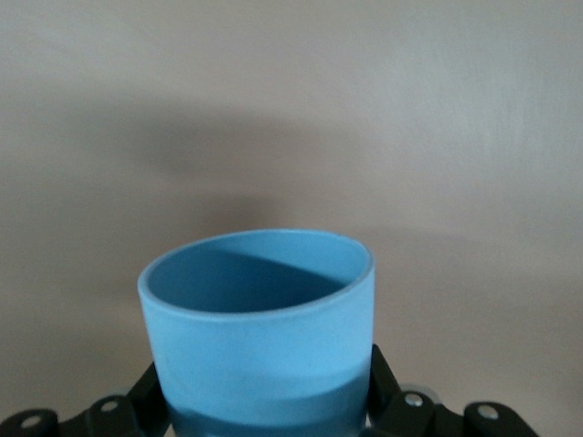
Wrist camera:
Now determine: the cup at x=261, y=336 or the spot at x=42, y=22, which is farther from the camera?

Farther: the spot at x=42, y=22

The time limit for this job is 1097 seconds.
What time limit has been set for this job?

1097 seconds

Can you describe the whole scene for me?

An open-topped blue cup is at the bottom of the view, with black gripper parts on either side of it. Behind it is a plain greyish-beige surface with soft, blurry shadows. Nothing else stands out in the view.

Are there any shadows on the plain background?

Yes, soft ones.

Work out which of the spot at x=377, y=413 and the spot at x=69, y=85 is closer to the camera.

The spot at x=377, y=413 is the nearer one.

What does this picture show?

A blue cup sits between black gripper parts in front of a plain, greyish-beige surface.

